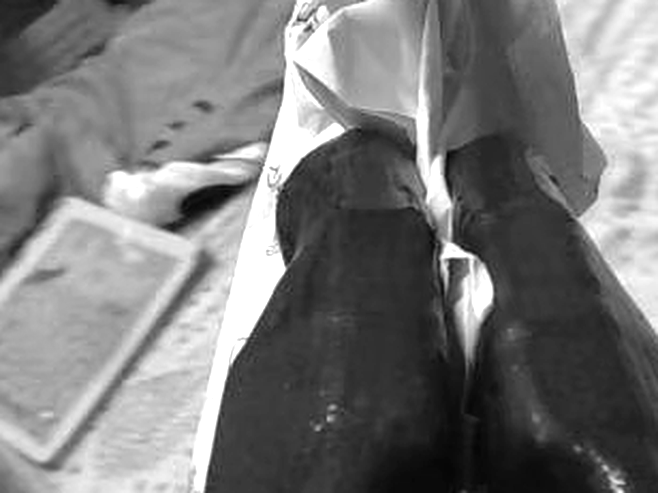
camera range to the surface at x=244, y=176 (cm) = 72
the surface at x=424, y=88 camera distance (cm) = 9
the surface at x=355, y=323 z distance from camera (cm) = 6
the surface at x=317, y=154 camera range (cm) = 9
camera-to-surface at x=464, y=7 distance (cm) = 9
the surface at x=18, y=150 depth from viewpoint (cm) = 77
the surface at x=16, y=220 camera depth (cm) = 75
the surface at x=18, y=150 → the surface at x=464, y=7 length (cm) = 74
